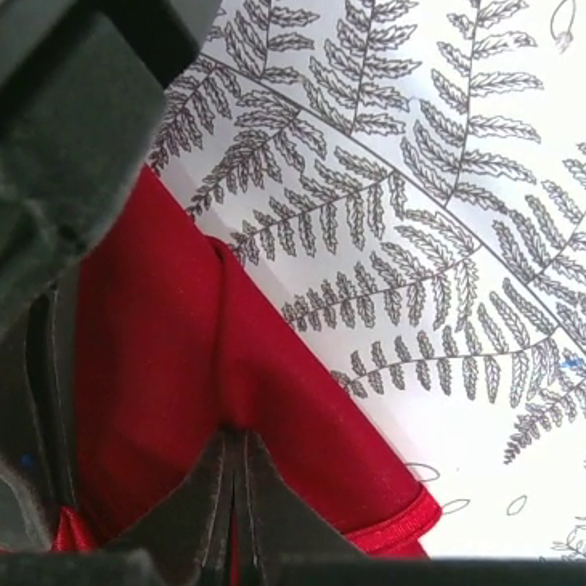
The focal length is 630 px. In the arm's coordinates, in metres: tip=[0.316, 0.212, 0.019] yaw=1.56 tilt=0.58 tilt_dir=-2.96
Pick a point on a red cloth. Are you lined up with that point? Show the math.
Red cloth: pixel (185, 350)
Where the gripper would land: (239, 435)
Offset right in the picture ≈ -0.011 m
Offset up in the picture ≈ 0.023 m
Picture right, in the arm's axes = (cos(yaw), sin(yaw)) = (cos(1.56), sin(1.56)) = (0.011, 1.000)
Picture up, in the arm's axes = (-sin(yaw), cos(yaw)) = (-1.000, 0.011)
Move = offset right · picture right + offset up · picture up = -0.011 · (0.011, 1.000) + 0.023 · (-1.000, 0.011) = (-0.023, -0.011) m
New position = tip + move = (0.316, 0.212) + (-0.023, -0.011) = (0.293, 0.201) m
Length of the move = √((-0.023)² + (-0.011)²) = 0.025 m
Lined up (within 0.02 m)? 0.025 ≥ 0.02, so no
